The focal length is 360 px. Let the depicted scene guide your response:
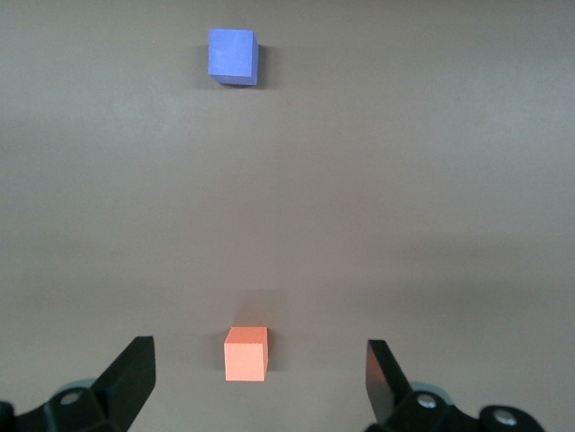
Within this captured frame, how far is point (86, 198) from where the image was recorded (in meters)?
0.576

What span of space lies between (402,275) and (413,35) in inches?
14.25

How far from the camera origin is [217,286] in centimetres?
59.3

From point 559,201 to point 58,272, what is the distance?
0.808 metres

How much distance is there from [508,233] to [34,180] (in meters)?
0.756

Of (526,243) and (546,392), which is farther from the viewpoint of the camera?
(546,392)

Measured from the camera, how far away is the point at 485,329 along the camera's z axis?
0.589 metres

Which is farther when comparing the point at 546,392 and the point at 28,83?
the point at 546,392

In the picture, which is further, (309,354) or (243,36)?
(309,354)

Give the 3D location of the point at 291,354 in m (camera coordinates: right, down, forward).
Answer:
(0.007, 0.233, 0.608)

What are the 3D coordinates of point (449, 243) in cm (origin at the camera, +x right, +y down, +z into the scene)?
(25.6, 4.3, 56.8)

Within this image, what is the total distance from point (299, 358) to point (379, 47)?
0.506m

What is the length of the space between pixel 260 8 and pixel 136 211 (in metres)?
0.361

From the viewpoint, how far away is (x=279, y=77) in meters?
0.537

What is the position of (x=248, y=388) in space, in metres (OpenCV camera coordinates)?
(-0.067, 0.296, 0.621)

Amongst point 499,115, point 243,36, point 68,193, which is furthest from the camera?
point 68,193

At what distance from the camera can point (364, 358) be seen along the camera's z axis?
604 mm

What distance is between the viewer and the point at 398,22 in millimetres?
520

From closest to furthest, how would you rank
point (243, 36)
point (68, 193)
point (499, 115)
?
point (243, 36)
point (499, 115)
point (68, 193)

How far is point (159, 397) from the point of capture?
0.629 m

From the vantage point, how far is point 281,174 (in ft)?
1.838

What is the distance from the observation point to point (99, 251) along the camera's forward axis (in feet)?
1.934

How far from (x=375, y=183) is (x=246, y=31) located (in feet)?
0.926
